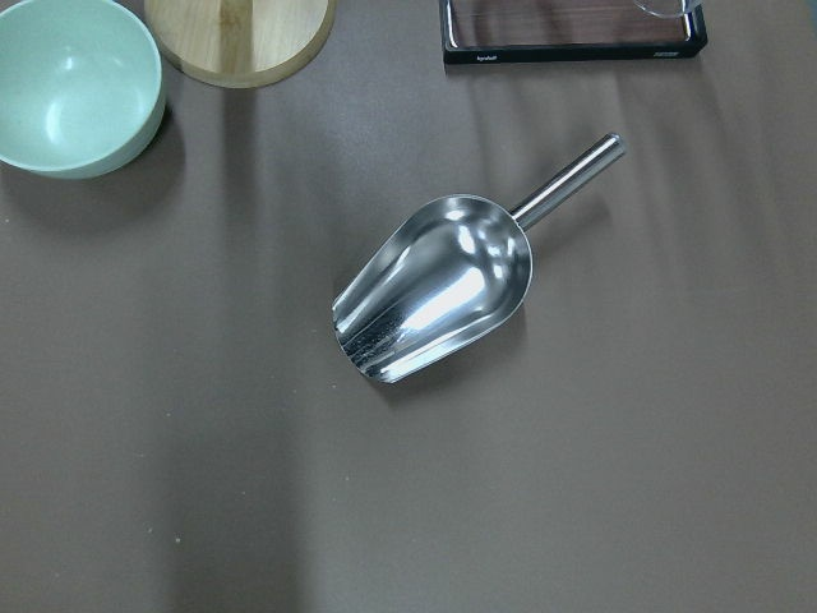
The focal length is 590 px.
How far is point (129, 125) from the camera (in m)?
0.443
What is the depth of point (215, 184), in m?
0.446
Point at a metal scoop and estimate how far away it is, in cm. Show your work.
Position in the image: (434, 287)
Opposite edges: (451, 196), (520, 304)
Size in the image = sqrt((520 - 451)^2 + (304 - 196)^2) = 128 px
Actual size ≈ 8.9 cm
Depth = focal length * actual size / size in the image = 590 * 8.9 / 128 = 41.0 cm
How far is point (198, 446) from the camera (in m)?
0.407
